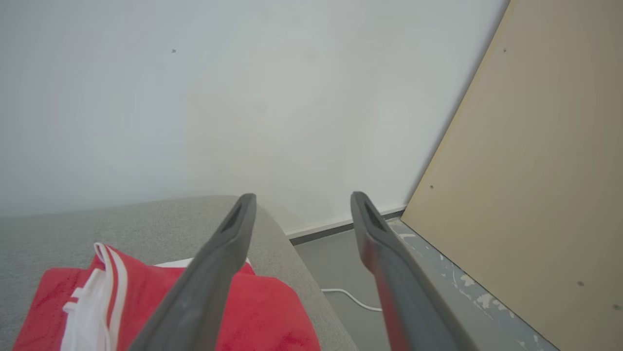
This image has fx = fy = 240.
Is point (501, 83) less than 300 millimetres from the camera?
No
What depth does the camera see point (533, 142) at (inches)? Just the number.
25.3
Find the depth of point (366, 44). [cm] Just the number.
54.3
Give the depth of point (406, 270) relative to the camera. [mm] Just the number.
73
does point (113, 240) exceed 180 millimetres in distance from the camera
Yes
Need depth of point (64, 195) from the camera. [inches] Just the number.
16.0
